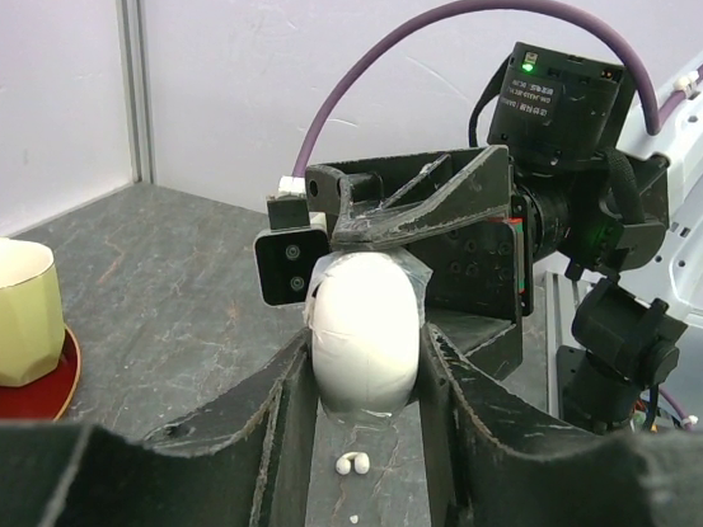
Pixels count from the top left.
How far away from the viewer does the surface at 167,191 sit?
~0.871 meters
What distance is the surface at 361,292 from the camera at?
~0.114 meters
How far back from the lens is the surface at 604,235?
~0.278 meters
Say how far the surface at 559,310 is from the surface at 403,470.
~0.375 meters
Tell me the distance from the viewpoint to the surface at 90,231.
~0.717 meters
